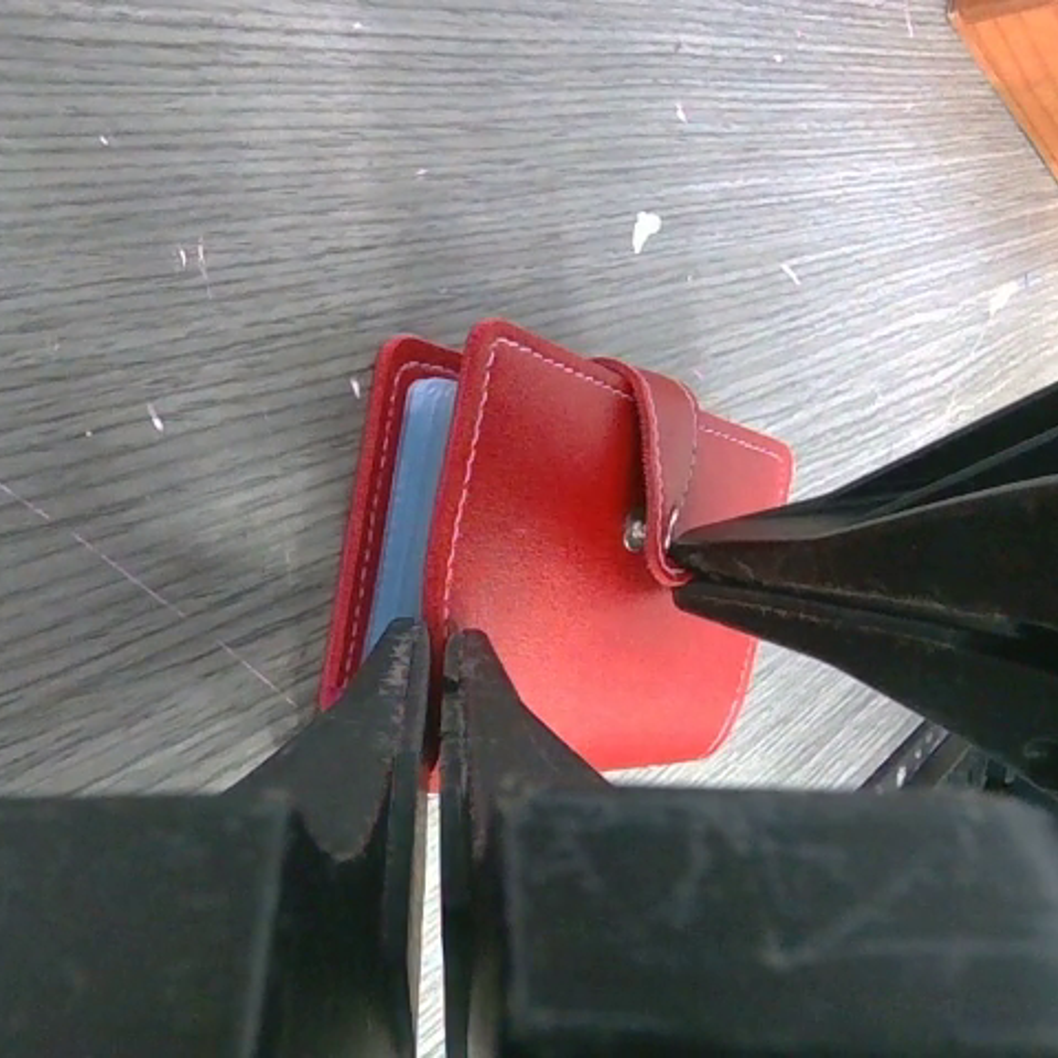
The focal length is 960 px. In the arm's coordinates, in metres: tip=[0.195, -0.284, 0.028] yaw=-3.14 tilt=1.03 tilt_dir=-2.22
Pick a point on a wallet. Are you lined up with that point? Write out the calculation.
Wallet: pixel (571, 450)
Going straight down, the gripper lands at: (429, 649)
Gap right in the image ≈ 0.025 m
Gap up in the image ≈ 0.031 m
Image right, in the arm's axes = (cos(yaw), sin(yaw)) = (cos(-3.14), sin(-3.14)) = (-1.000, -0.002)
Image up, in the arm's axes = (-sin(yaw), cos(yaw)) = (0.002, -1.000)
Move = gap right × image right + gap up × image up = 0.025 × (-1.000, -0.002) + 0.031 × (0.002, -1.000) = (-0.025, -0.031) m
Goal = tip + move = (0.195, -0.284) + (-0.025, -0.031) = (0.170, -0.315) m
Length of the move = √((-0.025)² + (-0.031)²) = 0.040 m
Lined up (within 0.02 m)? 0.040 ≥ 0.02, so no
